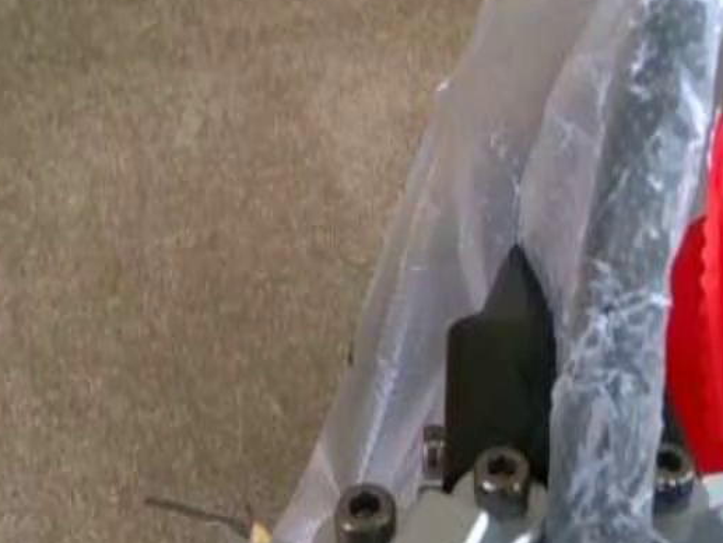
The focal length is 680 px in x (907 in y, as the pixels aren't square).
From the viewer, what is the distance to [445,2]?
582 millimetres

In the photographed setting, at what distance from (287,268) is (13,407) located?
164 millimetres

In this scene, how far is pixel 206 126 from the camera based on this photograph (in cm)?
48.9

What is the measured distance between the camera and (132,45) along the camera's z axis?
0.499 m

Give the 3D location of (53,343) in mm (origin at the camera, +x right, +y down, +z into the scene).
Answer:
(-173, 32, 419)

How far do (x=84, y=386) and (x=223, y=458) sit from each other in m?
0.082

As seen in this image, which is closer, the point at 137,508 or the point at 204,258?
the point at 137,508

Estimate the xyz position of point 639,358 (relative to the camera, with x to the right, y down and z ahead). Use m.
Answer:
(0.040, 0.009, 0.093)

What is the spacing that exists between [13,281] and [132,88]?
0.123 metres

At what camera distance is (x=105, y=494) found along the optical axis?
395mm

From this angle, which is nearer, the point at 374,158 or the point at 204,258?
the point at 204,258

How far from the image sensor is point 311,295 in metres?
0.461

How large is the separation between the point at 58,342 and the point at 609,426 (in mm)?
386

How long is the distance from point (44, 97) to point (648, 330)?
45.7 cm

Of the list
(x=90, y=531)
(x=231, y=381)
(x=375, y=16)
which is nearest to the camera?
(x=90, y=531)

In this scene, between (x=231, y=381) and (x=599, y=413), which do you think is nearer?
(x=599, y=413)

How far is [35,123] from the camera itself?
1.523 feet

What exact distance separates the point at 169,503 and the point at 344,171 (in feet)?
0.675

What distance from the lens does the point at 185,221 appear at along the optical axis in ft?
1.516

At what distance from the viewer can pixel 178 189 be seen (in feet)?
1.538

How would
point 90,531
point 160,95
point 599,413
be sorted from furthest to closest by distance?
point 160,95 → point 90,531 → point 599,413

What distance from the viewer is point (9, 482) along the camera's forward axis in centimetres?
38.9

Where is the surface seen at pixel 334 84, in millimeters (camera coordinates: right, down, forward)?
(-18, -105, 526)
